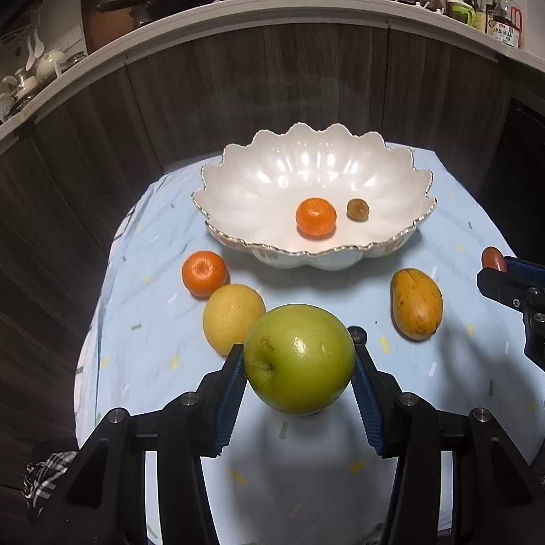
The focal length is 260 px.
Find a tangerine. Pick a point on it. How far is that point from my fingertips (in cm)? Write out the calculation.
Where the fingertips would meet: pixel (298, 352), depth ≈ 13.1 cm
Tangerine: pixel (316, 216), depth ≈ 27.2 cm
Ahead = object depth - fingertip depth = 27.2 - 13.1 = 14.1 cm
Right of the fingertips ≈ 2.0 cm
Down from the fingertips ≈ -10.9 cm
Total distance = √(ahead² + right² + down²) = √(14.1² + 2.0² + (-10.9)²) = 17.9 cm
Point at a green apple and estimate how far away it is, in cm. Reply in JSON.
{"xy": [297, 351], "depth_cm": 9.1}
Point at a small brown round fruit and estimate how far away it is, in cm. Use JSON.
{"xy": [358, 208], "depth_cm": 29.3}
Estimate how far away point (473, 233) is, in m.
0.288
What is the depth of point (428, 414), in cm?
6.3
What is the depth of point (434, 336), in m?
0.219
